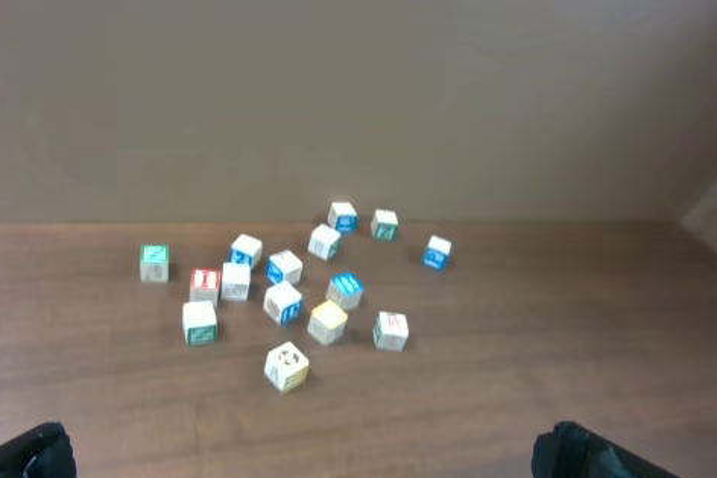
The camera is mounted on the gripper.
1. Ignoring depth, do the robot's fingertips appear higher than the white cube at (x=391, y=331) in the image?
no
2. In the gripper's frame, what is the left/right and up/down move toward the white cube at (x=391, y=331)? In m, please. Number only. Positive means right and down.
[+0.085, +0.218]
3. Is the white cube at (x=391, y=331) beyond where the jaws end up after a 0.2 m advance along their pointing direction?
yes
